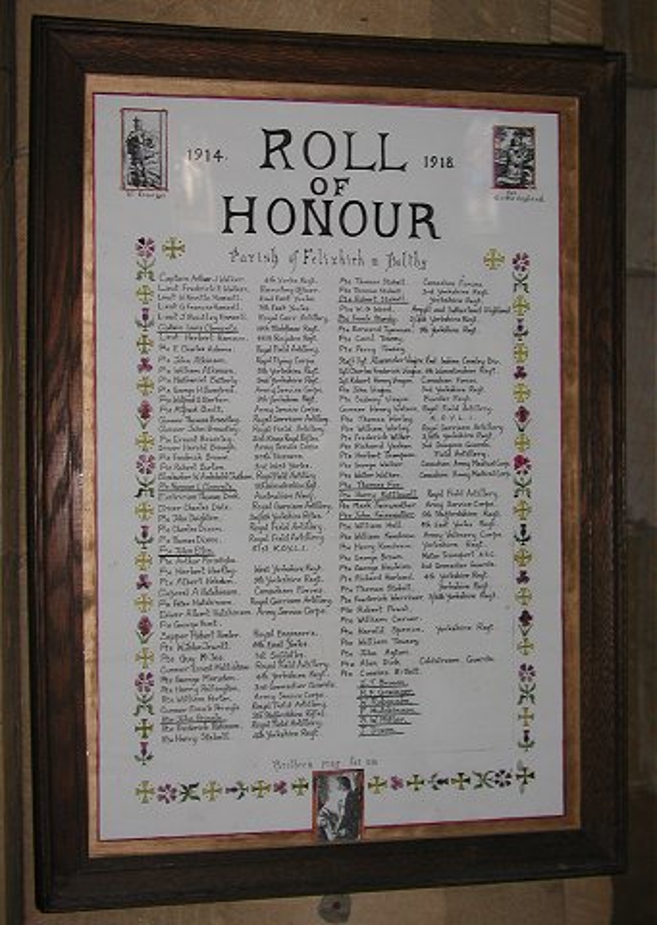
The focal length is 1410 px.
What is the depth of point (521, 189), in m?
1.321
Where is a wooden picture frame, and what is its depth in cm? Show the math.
Location: (97, 465)
Endpoints: (313, 41), (328, 889)
Size in the image = √((328 − 313)² + (889 − 41)²) = 848 px
Actual size ≈ 77.5 cm
Distance from the camera = focal length × actual size / size in the image = 1410 × 77.5 / 848 = 128.9 cm
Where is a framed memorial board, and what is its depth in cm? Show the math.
Location: (322, 467)
Endpoints: (315, 35), (322, 891)
Size in the image = √((322 − 315)² + (891 − 35)²) = 856 px
Actual size ≈ 78.5 cm
Distance from the camera = focal length × actual size / size in the image = 1410 × 78.5 / 856 = 129.3 cm
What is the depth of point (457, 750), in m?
1.308
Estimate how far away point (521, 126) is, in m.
1.322
